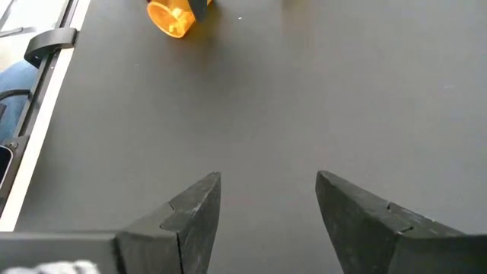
what's the side-to-side gap from the fingers to the orange bottle
[centimeters] The arm's lateral step to align the jaws with the orange bottle is 7.7 centimeters left.
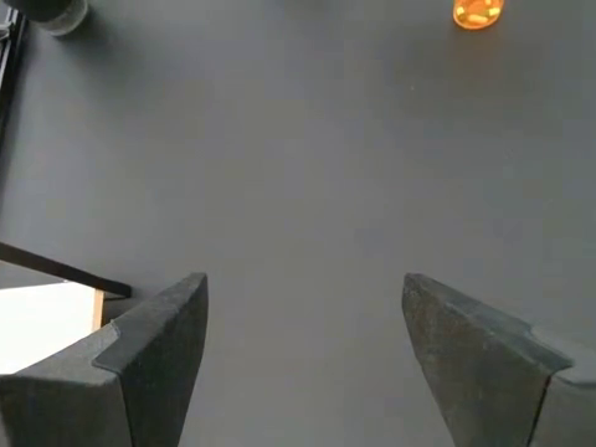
what's the side-to-side gap from the fingers to the orange bottle
[centimeters] The arm's lateral step to align the jaws with the orange bottle is 16.1 centimeters right.
